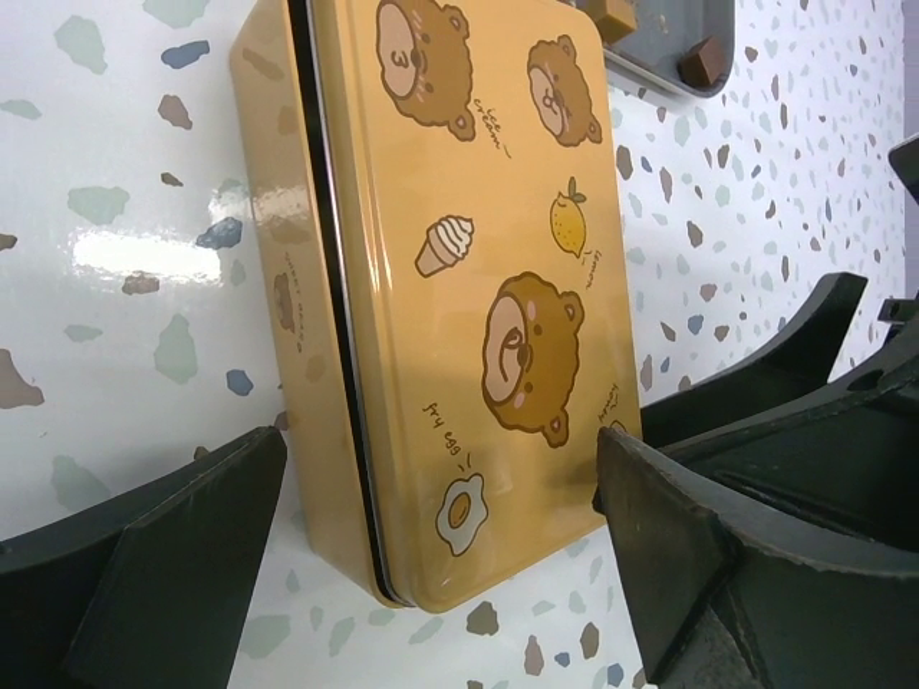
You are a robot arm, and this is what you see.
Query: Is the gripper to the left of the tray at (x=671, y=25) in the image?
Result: Yes.
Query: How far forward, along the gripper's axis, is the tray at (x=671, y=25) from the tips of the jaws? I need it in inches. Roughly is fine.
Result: Looks like 11 inches.
